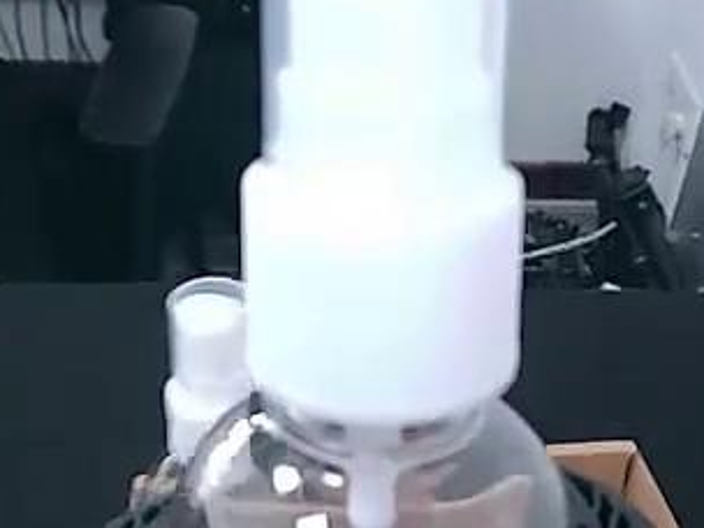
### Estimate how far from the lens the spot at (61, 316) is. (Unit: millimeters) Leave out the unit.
410

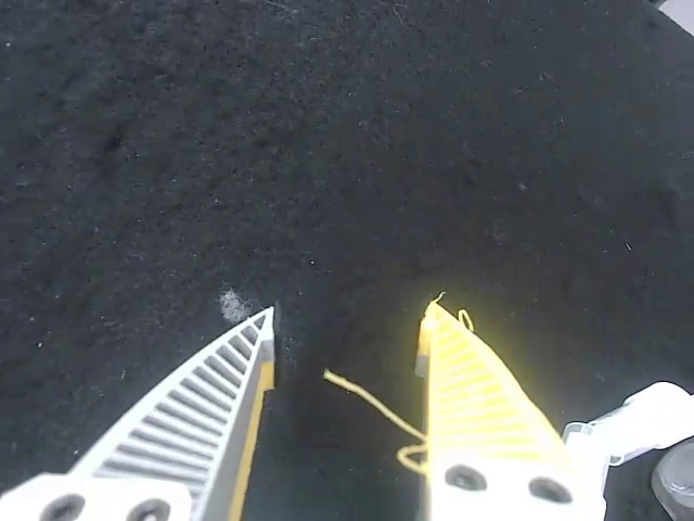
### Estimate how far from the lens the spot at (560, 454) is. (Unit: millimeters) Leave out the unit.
83

